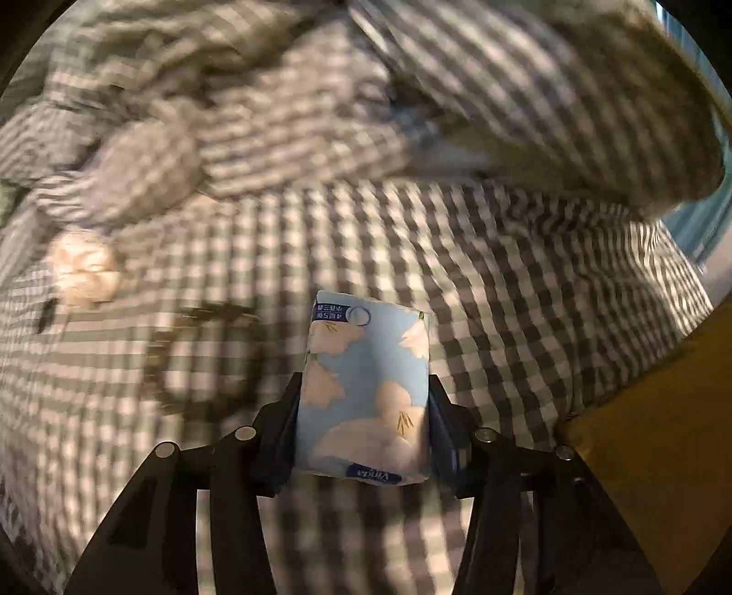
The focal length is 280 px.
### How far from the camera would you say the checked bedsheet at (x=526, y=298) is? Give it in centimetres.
15.9 cm or so.

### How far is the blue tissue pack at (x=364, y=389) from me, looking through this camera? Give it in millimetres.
Somewhere near 92 mm.

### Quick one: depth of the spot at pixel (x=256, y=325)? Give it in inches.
Depth: 6.0 in.

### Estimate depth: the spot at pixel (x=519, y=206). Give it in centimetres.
Around 19.6 cm.

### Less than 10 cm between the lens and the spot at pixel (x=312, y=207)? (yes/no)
No.

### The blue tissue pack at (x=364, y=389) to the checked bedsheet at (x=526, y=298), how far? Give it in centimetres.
12.7 cm

